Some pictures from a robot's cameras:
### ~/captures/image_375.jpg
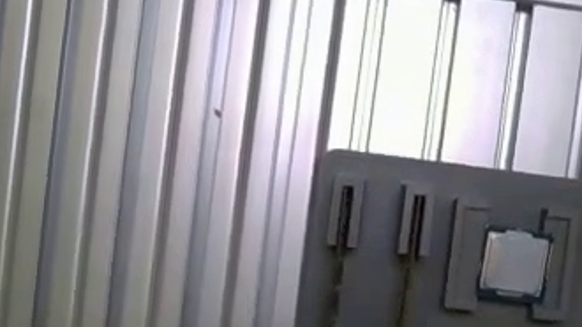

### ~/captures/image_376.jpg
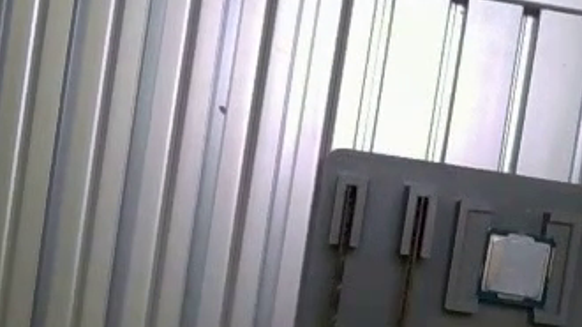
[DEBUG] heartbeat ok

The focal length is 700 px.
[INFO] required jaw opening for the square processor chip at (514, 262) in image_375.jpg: 0.034 metres
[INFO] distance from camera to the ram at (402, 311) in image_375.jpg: 0.367 metres
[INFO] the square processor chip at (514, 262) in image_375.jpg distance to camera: 0.359 metres
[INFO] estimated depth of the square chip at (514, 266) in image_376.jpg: 0.360 metres
